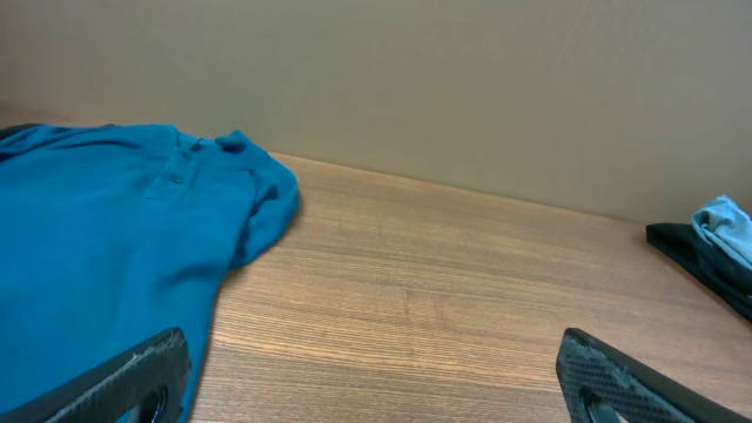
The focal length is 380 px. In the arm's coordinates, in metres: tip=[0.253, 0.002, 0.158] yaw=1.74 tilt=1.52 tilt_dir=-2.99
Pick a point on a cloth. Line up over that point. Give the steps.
Cloth: at (145, 207)
Going straight down, the gripper lands: below the image
Offset right in the image ≈ -0.188 m
Offset up in the image ≈ 0.241 m
Image right, in the arm's axes = (cos(yaw), sin(yaw)) = (cos(1.74), sin(1.74)) = (-0.168, 0.986)
Image up, in the arm's axes = (-sin(yaw), cos(yaw)) = (-0.986, -0.168)
Move = offset right · image right + offset up · image up = -0.188 · (-0.168, 0.986) + 0.241 · (-0.986, -0.168) = (-0.206, -0.226) m
Target = tip + move = (0.253, 0.002) + (-0.206, -0.226) = (0.047, -0.224) m
Length of the move = √((-0.206)² + (-0.226)²) = 0.306 m
Lined up before moving (within 0.02 m)? 0.306 ≥ 0.02, so no
